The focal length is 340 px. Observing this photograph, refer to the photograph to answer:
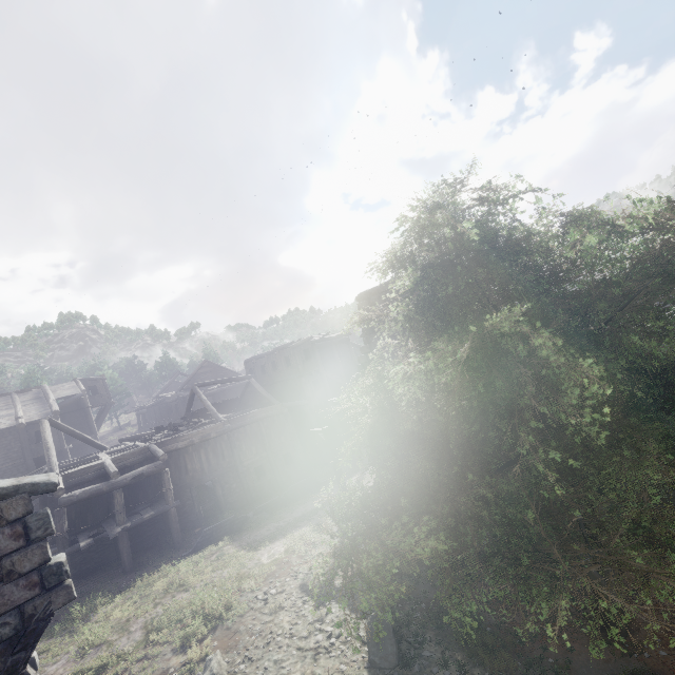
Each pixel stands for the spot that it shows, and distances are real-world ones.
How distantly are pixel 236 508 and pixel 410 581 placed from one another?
47.3ft

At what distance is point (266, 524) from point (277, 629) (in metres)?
8.23

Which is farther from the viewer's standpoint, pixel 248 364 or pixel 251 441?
pixel 248 364

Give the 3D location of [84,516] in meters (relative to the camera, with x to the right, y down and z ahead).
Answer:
(-13.27, 9.39, 17.73)

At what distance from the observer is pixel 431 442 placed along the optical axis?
7.53 m

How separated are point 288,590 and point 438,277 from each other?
12676 mm

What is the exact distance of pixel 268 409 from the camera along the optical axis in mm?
25719

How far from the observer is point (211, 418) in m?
29.2

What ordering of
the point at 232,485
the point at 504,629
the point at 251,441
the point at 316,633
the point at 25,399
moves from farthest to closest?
the point at 25,399
the point at 251,441
the point at 232,485
the point at 316,633
the point at 504,629

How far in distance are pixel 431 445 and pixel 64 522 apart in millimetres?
17945

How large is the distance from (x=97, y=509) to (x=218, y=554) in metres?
7.52

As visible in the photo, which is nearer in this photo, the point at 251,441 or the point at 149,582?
the point at 149,582

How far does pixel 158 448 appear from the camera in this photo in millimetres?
19547

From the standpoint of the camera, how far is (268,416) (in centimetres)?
2552

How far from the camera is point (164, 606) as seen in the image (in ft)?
42.1

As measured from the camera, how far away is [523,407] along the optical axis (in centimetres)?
402

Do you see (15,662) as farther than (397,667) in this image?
No

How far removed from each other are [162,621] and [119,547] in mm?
6752

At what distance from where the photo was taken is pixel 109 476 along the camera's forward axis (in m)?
17.3

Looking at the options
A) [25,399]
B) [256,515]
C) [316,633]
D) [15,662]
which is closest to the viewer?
[15,662]

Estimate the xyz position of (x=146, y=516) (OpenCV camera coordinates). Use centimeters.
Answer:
(-984, 919, 1734)

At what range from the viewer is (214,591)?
42.8 ft

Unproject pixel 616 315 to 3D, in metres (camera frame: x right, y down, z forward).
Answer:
(4.08, -0.32, 4.93)
